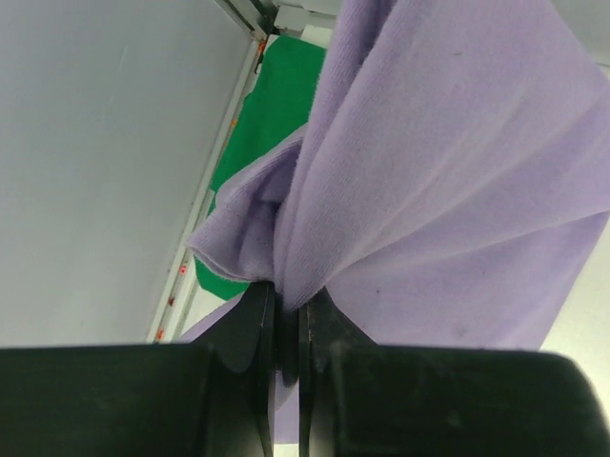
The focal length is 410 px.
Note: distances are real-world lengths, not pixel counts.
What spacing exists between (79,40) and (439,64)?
24.4cm

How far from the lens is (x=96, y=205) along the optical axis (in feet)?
1.061

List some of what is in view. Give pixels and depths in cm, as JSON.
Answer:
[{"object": "green t-shirt", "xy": [270, 105], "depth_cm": 35.2}]

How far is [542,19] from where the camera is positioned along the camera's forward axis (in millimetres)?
123

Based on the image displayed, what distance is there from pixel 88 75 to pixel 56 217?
0.104 meters

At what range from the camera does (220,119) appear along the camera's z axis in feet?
1.386

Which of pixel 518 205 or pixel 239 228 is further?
pixel 518 205

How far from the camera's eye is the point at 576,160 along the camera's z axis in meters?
0.166

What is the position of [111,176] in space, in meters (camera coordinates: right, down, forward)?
(-0.156, -0.042, 0.326)

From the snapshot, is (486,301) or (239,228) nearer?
(239,228)

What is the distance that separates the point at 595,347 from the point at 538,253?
128mm

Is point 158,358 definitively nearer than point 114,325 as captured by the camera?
Yes

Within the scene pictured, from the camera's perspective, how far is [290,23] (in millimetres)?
393

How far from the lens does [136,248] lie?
0.383 meters

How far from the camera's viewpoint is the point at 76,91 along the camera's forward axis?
27.1 centimetres

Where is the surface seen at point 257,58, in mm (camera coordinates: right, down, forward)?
(-48, -172, 414)

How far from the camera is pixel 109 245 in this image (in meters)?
0.352

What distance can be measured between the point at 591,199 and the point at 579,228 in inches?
1.44
